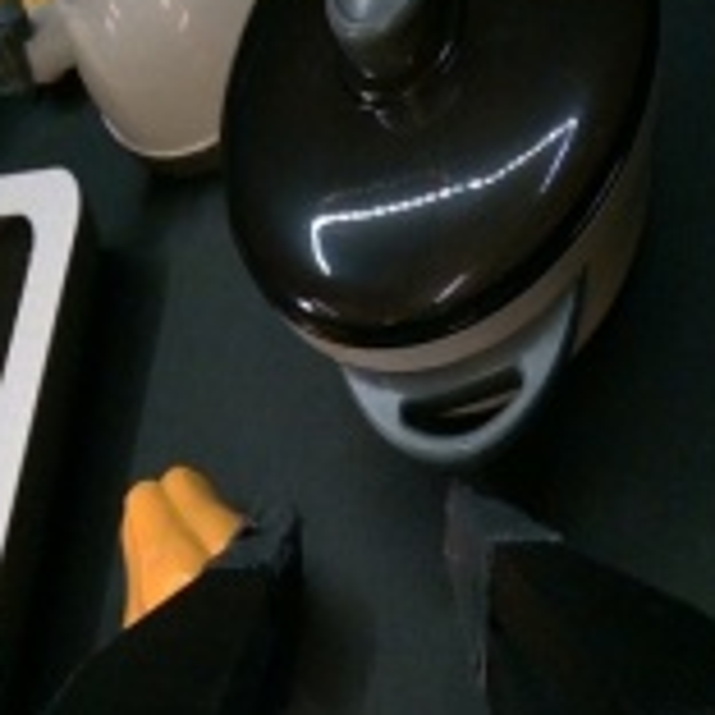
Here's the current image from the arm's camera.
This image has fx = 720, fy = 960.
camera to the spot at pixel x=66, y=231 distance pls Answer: about 269 mm
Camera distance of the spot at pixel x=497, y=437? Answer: about 166 mm
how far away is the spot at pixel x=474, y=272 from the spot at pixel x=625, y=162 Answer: about 37 mm
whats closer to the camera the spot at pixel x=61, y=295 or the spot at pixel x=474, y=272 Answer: the spot at pixel x=474, y=272
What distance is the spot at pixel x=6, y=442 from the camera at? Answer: about 250 mm
